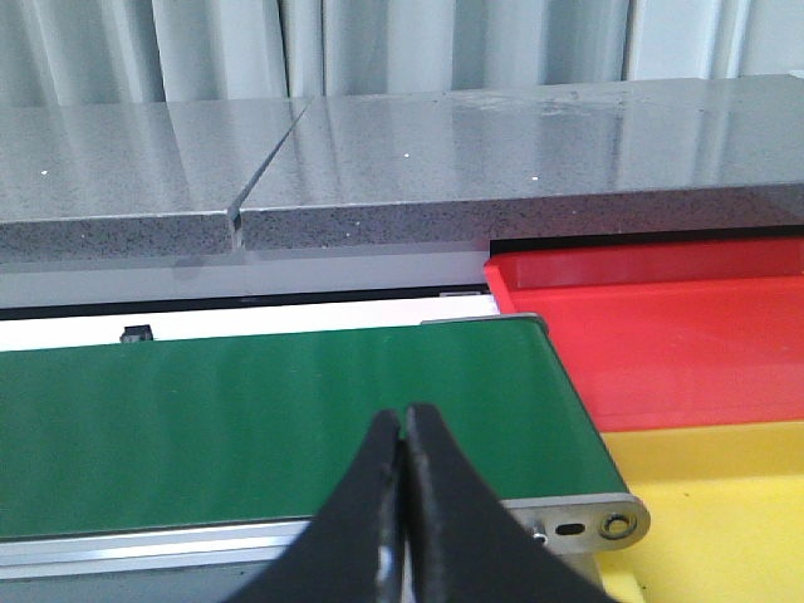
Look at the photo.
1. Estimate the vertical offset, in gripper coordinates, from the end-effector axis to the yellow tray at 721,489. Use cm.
Down 14.4 cm
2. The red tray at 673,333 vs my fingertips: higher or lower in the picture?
Higher
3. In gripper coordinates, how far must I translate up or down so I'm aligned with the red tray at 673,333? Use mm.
Down 130 mm
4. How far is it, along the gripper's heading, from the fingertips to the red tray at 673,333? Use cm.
33.4 cm
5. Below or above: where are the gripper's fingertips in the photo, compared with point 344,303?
Below
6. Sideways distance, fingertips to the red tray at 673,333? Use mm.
Right 211 mm
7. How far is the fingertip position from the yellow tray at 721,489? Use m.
0.279 m
